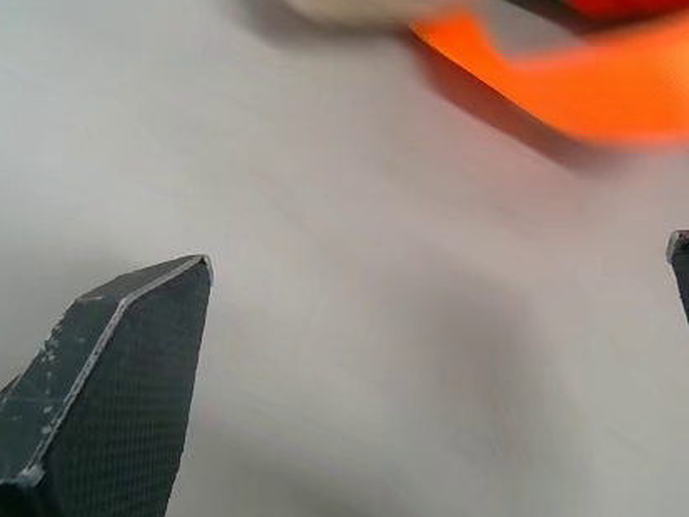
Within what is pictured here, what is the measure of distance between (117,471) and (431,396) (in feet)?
0.219

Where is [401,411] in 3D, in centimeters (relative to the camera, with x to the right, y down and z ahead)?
(1.0, 2.8, 12.1)

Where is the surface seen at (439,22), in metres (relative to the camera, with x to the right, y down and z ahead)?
(0.026, -0.064, 0.174)

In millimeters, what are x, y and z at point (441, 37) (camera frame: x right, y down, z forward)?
(26, -59, 173)

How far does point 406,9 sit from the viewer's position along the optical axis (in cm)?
16.6

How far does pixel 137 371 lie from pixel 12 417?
0.015 m

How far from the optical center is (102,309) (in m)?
0.074

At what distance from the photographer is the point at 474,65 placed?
166 millimetres

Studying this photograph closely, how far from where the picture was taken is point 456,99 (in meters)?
0.175

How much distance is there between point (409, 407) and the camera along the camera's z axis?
0.122 metres

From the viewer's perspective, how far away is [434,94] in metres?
0.176

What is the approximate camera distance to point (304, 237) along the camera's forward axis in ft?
0.463

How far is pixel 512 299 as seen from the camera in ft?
0.453

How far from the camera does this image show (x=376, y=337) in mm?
129
